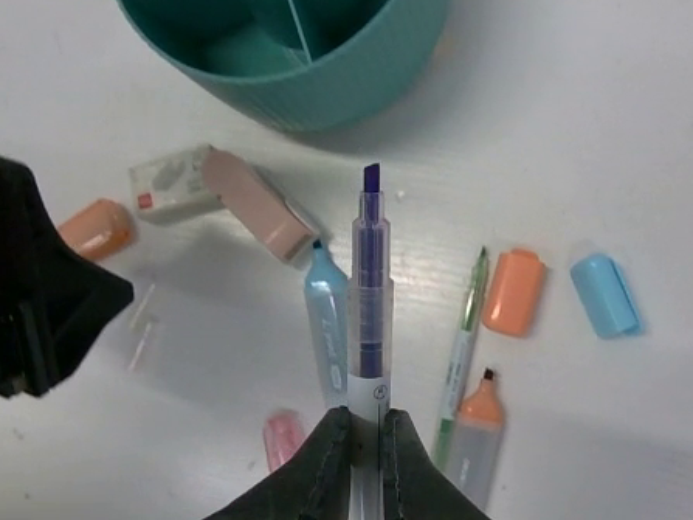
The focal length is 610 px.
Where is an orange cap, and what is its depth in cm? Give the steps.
Location: (518, 281)
Edges: (503, 332), (527, 250)
Size in the image = sqrt((527 - 503)^2 + (332 - 250)^2) = 85 px
Actual size: about 4.3 cm
Distance from the camera = focal length * actual size / size in the image = 610 * 4.3 / 85 = 30.9 cm
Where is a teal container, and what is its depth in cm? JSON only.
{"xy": [251, 50], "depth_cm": 32.9}
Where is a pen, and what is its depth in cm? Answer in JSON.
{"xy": [459, 367], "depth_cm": 32.7}
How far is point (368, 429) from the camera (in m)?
0.133
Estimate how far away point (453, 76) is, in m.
0.327
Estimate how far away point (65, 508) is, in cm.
38.5
